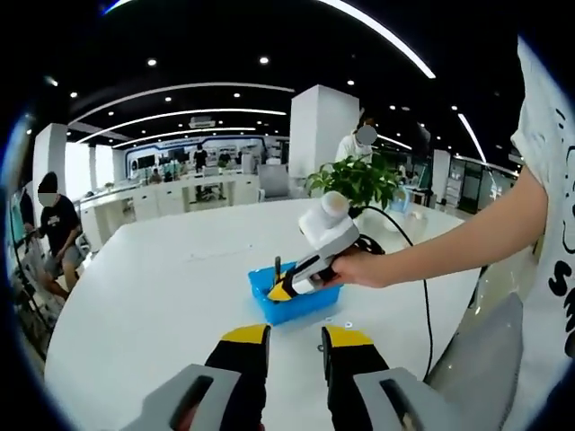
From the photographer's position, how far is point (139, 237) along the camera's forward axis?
0.62 m

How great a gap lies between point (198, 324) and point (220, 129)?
228.94 inches

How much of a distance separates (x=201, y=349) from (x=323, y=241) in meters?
0.27

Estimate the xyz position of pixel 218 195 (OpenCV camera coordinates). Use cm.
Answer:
(-206.1, -97.4, 457.6)

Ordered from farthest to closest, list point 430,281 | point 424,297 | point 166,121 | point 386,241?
point 166,121 → point 386,241 → point 430,281 → point 424,297

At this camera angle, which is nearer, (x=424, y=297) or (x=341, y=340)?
(x=341, y=340)

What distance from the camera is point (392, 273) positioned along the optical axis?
0.764ft

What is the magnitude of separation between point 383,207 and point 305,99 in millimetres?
3125

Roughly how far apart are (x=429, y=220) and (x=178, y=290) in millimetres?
1332

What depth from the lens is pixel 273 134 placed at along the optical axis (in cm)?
531.9

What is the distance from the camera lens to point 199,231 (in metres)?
0.71

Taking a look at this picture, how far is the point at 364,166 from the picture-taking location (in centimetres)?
70.5

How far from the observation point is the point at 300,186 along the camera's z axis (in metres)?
2.90

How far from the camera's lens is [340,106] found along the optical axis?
275.6 centimetres

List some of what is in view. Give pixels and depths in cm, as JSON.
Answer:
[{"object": "container", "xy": [289, 303], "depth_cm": 31.5}, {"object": "potted plant", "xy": [354, 180], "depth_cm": 67.8}]

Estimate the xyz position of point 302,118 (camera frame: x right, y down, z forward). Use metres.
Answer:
(0.083, -2.130, 3.064)

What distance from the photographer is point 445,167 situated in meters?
4.36

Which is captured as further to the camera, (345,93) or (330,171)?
(345,93)
